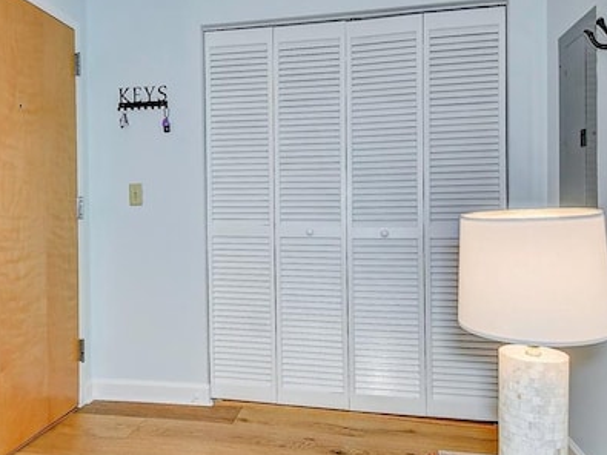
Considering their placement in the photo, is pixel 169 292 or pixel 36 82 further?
pixel 169 292

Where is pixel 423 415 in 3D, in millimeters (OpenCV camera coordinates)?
(554, 882, 2494)

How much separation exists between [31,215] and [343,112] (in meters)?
1.48

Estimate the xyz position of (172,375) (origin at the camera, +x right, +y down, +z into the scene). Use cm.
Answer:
(-68, 76, 262)

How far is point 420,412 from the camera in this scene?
249 centimetres

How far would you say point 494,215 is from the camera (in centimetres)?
113

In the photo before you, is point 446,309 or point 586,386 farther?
point 446,309

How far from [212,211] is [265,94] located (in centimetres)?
64

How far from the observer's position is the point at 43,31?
2214 millimetres

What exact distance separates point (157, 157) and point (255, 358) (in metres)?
1.13

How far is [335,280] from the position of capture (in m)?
2.51

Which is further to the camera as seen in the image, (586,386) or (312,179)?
(312,179)

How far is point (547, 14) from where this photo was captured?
89.7 inches

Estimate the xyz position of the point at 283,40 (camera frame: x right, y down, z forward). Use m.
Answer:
(-0.10, -0.91, 2.47)

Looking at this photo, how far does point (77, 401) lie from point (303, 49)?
207cm

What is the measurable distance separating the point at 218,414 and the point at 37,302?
39.3 inches

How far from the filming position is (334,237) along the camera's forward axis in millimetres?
2490

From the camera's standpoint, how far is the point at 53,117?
7.50 feet

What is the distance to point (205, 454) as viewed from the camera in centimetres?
210

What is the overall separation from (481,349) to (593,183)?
916 millimetres

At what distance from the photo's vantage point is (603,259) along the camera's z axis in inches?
42.6
